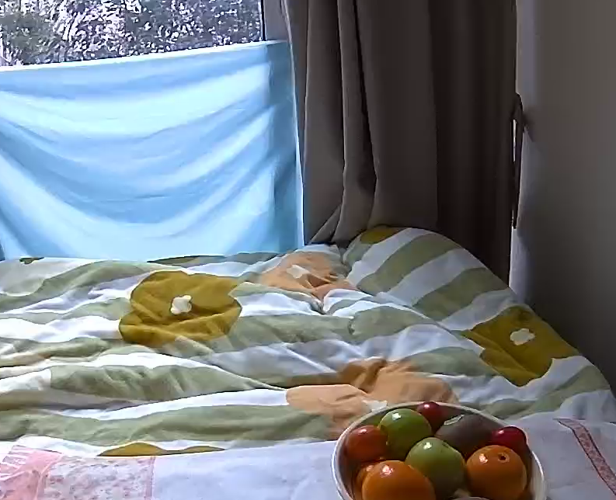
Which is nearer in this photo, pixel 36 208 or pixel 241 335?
pixel 241 335

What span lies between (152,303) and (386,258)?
0.565 m

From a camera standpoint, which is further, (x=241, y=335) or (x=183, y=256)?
(x=183, y=256)

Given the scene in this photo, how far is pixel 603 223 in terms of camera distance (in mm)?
1249

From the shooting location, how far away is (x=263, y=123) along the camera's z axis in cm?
169.3

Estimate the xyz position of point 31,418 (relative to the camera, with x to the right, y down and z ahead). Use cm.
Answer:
(-48.0, 27.8, 89.4)

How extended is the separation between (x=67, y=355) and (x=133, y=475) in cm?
62.2

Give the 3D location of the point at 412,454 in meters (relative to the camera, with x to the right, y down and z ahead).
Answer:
(0.093, 0.173, 0.475)

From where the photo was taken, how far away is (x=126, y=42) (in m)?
1.567

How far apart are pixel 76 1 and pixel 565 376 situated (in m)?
1.568

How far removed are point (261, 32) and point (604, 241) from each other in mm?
1085

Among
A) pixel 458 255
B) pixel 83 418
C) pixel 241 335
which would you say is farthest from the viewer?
pixel 458 255

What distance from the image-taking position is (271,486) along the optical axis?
50.3 cm

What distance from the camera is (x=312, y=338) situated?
106.6 centimetres

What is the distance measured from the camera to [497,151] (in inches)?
62.63

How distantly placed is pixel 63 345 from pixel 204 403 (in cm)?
37.2

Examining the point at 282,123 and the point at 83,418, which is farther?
the point at 282,123

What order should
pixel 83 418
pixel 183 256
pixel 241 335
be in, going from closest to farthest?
1. pixel 83 418
2. pixel 241 335
3. pixel 183 256

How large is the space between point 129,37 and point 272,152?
54.7cm

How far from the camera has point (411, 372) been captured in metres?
0.995

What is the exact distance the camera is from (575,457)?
1.763 ft

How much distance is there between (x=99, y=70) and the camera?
1552 millimetres

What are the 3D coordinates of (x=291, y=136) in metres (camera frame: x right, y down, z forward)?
(-0.043, -0.340, 1.706)
